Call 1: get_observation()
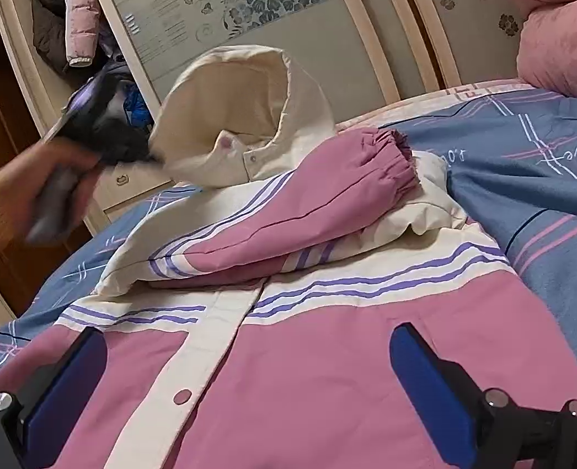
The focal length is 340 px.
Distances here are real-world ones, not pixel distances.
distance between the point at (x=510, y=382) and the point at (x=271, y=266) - 23.9 cm.
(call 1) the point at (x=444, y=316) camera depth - 20.0 cm.
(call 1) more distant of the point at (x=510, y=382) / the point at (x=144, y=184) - The point at (x=144, y=184).
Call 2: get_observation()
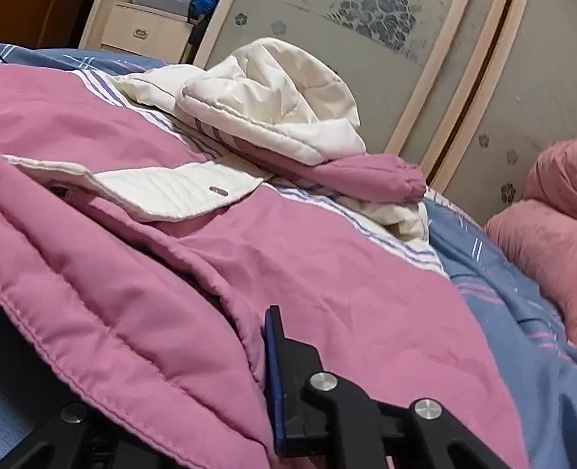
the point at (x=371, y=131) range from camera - 113.9 cm.
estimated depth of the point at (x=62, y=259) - 7.5 cm.
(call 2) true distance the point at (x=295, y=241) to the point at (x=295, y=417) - 17.1 cm.
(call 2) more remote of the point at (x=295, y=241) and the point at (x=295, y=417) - The point at (x=295, y=241).
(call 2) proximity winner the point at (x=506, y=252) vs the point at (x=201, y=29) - The point at (x=506, y=252).
